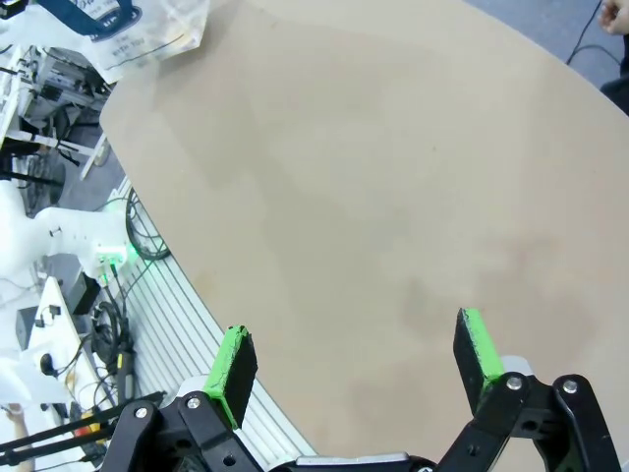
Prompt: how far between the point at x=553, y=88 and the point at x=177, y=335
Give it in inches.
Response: 30 inches

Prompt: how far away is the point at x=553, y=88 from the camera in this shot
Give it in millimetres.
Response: 356 millimetres

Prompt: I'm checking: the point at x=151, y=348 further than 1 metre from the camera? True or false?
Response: False

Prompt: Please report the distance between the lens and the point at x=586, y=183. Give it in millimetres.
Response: 334 millimetres

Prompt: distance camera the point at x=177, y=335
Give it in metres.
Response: 0.67 metres

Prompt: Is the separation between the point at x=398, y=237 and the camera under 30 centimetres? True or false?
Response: False

